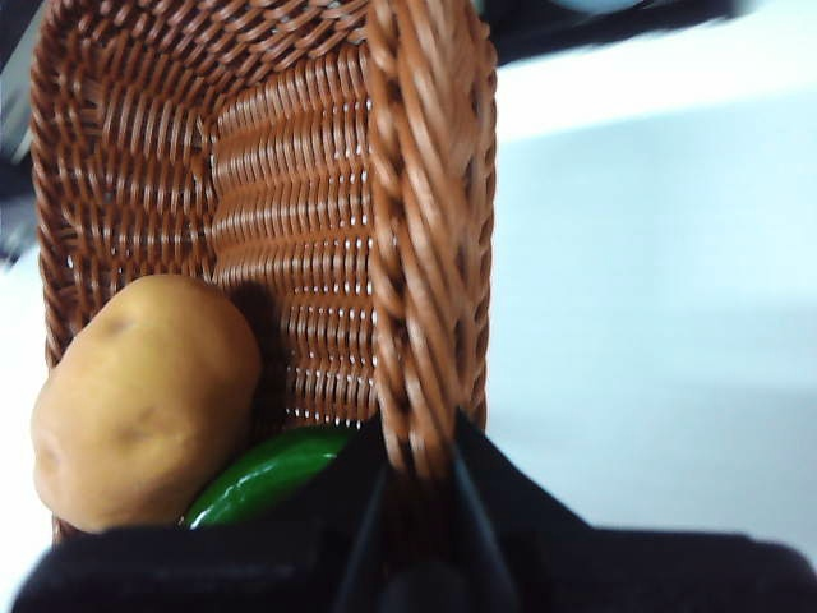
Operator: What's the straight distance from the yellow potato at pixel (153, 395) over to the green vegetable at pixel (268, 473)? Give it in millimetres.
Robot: 41 millimeters
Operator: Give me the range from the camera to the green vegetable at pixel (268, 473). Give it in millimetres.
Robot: 168 millimeters
